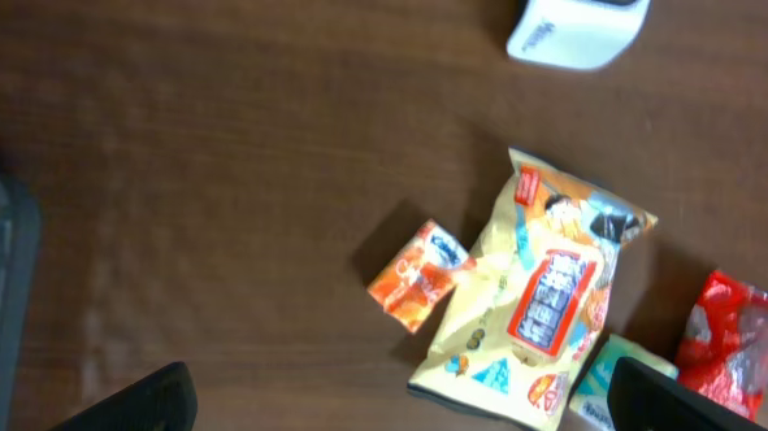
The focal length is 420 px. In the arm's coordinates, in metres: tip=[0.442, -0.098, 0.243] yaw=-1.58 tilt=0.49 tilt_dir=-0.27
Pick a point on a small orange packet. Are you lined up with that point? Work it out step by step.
Small orange packet: pixel (432, 264)
Where the gripper would land: (361, 279)
Error right in the image ≈ 0.052 m
Error up in the image ≈ 0.014 m
Image right, in the arm's axes = (cos(yaw), sin(yaw)) = (cos(-1.58), sin(-1.58)) = (-0.009, -1.000)
Image up, in the arm's axes = (-sin(yaw), cos(yaw)) = (1.000, -0.009)
Move = error right · image right + error up · image up = 0.052 · (-0.009, -1.000) + 0.014 · (1.000, -0.009) = (0.014, -0.052) m
Target = tip + move = (0.442, -0.098) + (0.014, -0.052) = (0.456, -0.150) m
Length of the move = √(0.014² + (-0.052)²) = 0.054 m
Lined up (within 0.02 m)? 0.054 ≥ 0.02, so no
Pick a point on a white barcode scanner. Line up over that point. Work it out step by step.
White barcode scanner: pixel (573, 34)
Where the gripper would land: (361, 279)
Error right in the image ≈ 0.154 m
Error up in the image ≈ 0.188 m
Image right, in the arm's axes = (cos(yaw), sin(yaw)) = (cos(-1.58), sin(-1.58)) = (-0.009, -1.000)
Image up, in the arm's axes = (-sin(yaw), cos(yaw)) = (1.000, -0.009)
Move = error right · image right + error up · image up = 0.154 · (-0.009, -1.000) + 0.188 · (1.000, -0.009) = (0.187, -0.156) m
Target = tip + move = (0.442, -0.098) + (0.187, -0.156) = (0.629, -0.254) m
Length of the move = √(0.187² + (-0.156)²) = 0.244 m
Lined up already (within 0.02 m)? 0.244 ≥ 0.02, so no
